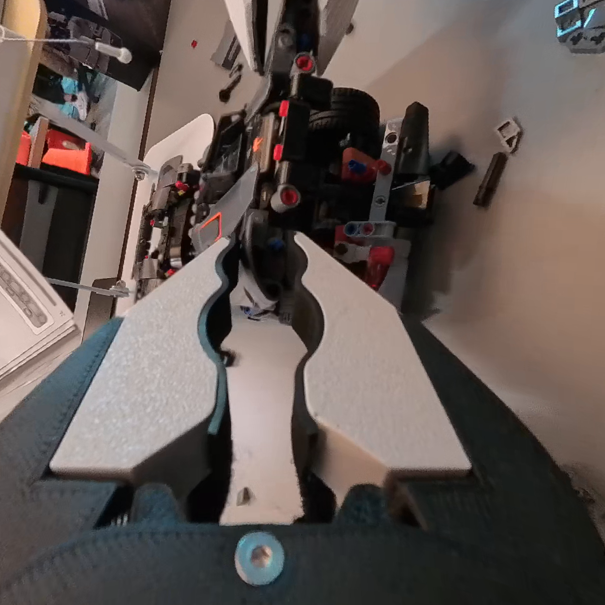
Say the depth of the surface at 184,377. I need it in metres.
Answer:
0.078 metres
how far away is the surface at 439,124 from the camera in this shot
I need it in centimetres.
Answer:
20.6 centimetres
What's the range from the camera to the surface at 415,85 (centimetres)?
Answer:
21.8 centimetres
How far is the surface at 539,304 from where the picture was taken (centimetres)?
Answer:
16.6 centimetres
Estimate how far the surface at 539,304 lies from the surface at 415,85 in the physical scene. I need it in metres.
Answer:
0.133 metres
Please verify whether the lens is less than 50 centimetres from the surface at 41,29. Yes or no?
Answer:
Yes
